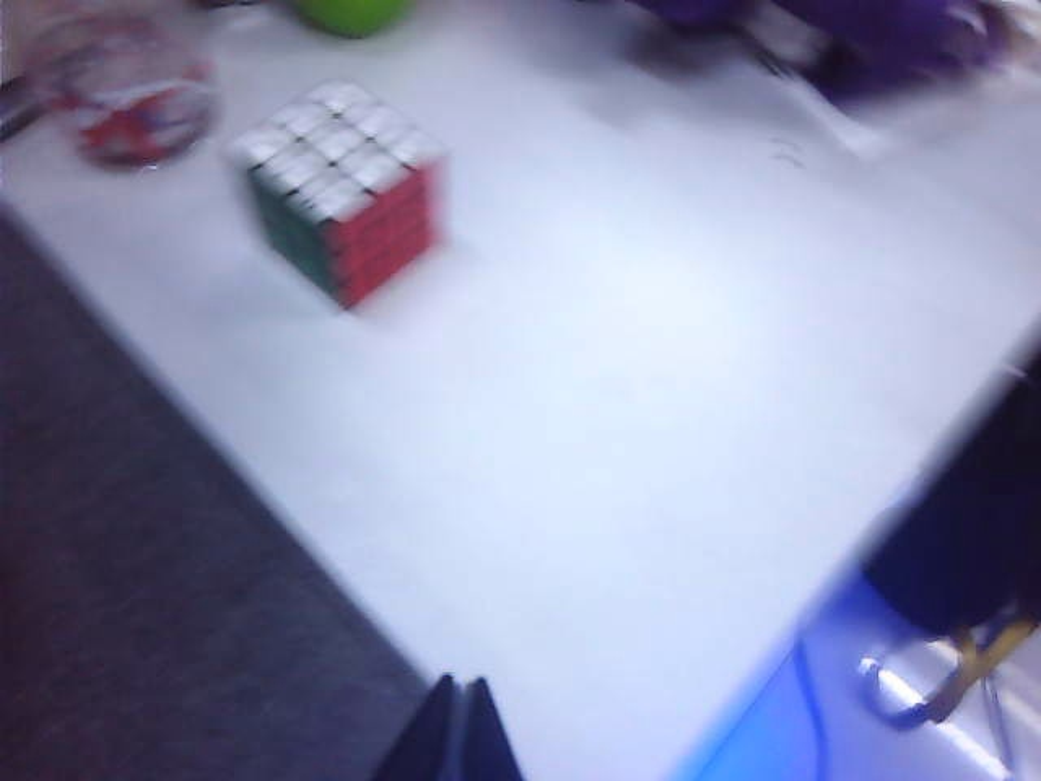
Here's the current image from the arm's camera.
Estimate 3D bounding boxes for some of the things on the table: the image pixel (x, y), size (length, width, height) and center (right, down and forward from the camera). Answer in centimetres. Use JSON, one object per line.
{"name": "rubik's cube", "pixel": [342, 184], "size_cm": [5.9, 5.8, 5.7], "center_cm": [-7.0, -7.4, 30.1]}

